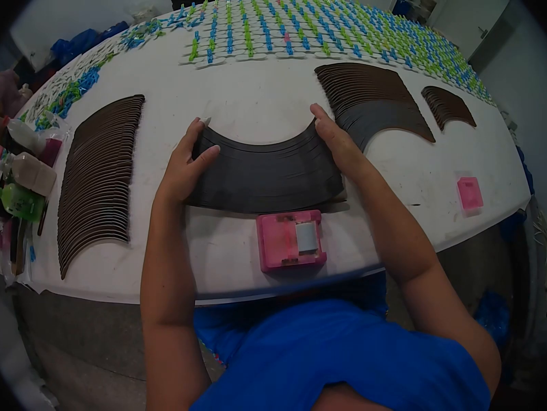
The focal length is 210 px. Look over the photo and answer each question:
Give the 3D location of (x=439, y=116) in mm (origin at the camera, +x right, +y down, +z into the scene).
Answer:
(519, -280, 458)

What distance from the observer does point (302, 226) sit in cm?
34.7

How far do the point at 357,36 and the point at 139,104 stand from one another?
2.533 feet

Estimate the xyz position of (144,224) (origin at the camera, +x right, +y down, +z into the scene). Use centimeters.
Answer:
(-26.2, 3.8, 36.6)

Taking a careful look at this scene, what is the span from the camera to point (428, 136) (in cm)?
44.2

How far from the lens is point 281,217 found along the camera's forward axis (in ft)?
1.138

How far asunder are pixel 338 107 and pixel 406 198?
10.34 inches

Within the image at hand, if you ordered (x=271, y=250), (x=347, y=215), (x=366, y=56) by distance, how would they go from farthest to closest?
(x=366, y=56)
(x=347, y=215)
(x=271, y=250)

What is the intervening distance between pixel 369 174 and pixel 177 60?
0.617m

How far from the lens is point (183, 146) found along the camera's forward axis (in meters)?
0.327

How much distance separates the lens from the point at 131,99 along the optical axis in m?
0.425

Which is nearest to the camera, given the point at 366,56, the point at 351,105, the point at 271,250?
the point at 271,250

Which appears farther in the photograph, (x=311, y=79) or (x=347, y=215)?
(x=311, y=79)

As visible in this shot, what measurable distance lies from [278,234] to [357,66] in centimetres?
53.5

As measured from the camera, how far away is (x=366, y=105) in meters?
0.439

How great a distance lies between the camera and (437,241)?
379 millimetres

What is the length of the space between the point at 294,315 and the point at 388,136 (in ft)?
1.488

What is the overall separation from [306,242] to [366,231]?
0.445 ft

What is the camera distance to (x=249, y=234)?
37.3cm

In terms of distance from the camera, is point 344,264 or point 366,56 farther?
point 366,56

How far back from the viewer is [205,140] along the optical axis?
401 millimetres

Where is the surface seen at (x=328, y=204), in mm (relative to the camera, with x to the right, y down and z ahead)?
(104, -2, 385)
